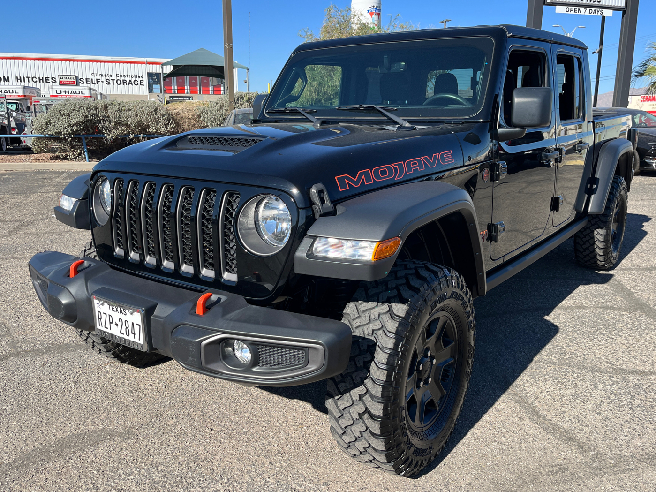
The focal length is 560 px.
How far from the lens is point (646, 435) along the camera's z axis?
2.61 metres

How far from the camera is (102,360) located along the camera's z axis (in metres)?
3.43

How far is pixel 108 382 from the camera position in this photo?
3.18 meters

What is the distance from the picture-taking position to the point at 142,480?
237 centimetres

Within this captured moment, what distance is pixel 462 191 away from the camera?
255 centimetres

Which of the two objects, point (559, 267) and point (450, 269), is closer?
point (450, 269)

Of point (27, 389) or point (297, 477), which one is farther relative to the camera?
point (27, 389)

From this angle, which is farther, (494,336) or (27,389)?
(494,336)

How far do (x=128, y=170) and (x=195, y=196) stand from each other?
48 cm

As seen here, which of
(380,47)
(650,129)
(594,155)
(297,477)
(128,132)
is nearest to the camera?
(297,477)

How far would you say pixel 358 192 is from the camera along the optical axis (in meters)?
2.30

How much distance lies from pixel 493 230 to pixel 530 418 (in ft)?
3.36

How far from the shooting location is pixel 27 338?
147 inches

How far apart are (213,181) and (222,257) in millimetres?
309

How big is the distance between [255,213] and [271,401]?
1.23m

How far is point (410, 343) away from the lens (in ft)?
7.12

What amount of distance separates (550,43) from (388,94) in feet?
4.36

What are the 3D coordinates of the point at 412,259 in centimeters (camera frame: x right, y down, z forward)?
(39, 6, 255)

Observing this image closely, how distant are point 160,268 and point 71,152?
43.5 feet

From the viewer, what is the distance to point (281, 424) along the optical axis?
9.08ft

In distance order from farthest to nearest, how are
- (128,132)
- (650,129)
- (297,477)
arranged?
(128,132)
(650,129)
(297,477)

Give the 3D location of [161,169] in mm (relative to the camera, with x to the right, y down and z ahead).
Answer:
(-725, -335, 2468)

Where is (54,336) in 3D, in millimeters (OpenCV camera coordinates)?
(-1810, 596, 3778)
